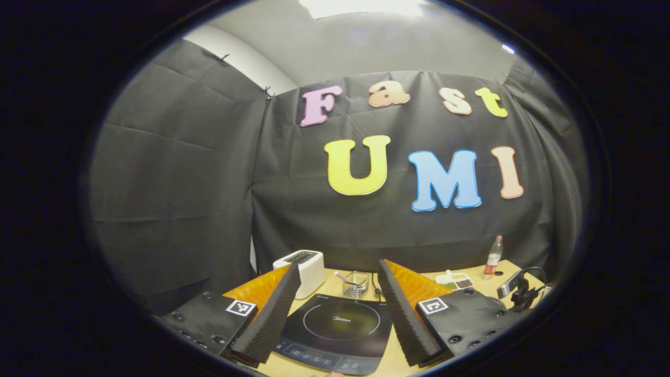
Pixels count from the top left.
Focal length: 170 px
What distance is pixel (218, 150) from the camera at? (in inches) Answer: 33.6 in
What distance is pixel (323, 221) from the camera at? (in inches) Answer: 32.1 in
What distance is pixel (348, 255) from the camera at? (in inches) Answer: 29.6 in
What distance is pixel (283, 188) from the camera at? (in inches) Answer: 36.3 in
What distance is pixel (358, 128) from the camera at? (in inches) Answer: 34.3 in
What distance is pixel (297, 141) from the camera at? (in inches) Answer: 39.5 in
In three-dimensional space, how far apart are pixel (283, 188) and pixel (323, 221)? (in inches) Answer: 12.6 in
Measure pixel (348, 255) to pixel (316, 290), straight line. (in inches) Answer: 10.2 in
